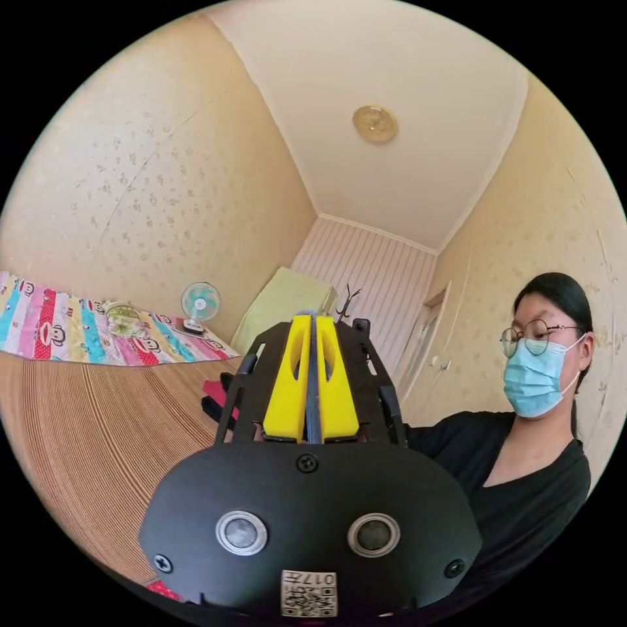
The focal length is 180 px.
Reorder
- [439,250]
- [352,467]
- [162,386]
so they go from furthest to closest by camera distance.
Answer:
[439,250] > [162,386] > [352,467]

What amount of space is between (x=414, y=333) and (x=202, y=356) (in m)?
2.738

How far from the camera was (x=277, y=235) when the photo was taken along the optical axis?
8.316ft

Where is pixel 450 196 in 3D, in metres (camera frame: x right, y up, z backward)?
(1.562, 1.437, -1.501)

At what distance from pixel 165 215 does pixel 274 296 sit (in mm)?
1786

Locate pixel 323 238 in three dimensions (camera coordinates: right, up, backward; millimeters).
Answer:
(144, 1508, -3165)

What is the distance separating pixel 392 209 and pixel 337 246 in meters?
1.128

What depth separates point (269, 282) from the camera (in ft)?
9.104

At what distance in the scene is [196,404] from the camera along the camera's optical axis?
0.741 meters

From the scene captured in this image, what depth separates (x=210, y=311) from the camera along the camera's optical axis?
157.5cm

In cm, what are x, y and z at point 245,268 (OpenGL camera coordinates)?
(-91.5, 69.3, -226.3)

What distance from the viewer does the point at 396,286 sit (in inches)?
108.39

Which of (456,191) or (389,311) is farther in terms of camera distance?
(389,311)

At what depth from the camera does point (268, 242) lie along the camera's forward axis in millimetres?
2424

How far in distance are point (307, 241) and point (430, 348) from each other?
2.683m

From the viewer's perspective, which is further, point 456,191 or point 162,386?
point 456,191

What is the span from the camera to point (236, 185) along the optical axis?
152.1 centimetres

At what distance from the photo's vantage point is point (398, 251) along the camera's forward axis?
282.3cm

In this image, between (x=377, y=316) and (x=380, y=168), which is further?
(x=377, y=316)

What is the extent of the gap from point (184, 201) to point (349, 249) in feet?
8.355

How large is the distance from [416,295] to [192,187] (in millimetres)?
3175

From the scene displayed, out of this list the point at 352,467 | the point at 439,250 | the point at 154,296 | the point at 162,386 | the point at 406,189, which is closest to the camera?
the point at 352,467

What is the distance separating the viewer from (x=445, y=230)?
206.1 cm
